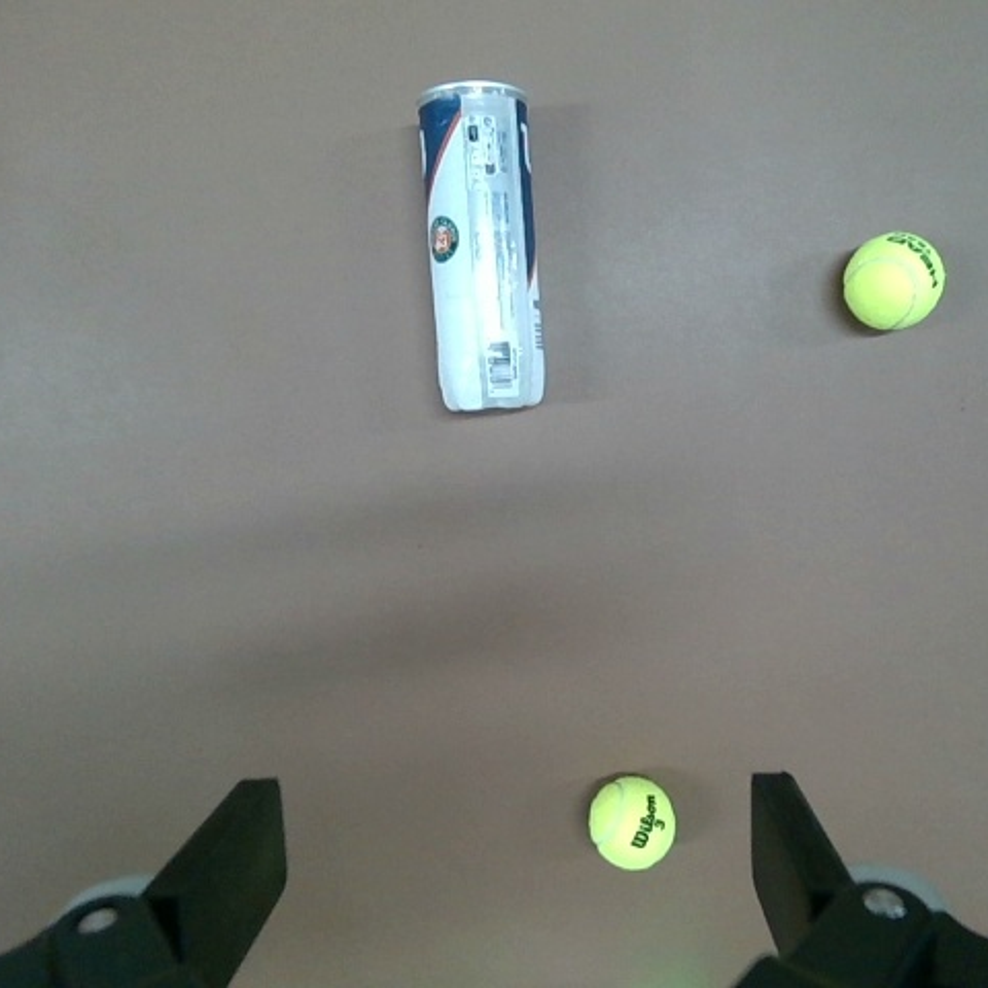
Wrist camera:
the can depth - 51cm
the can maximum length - 21cm
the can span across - 7cm
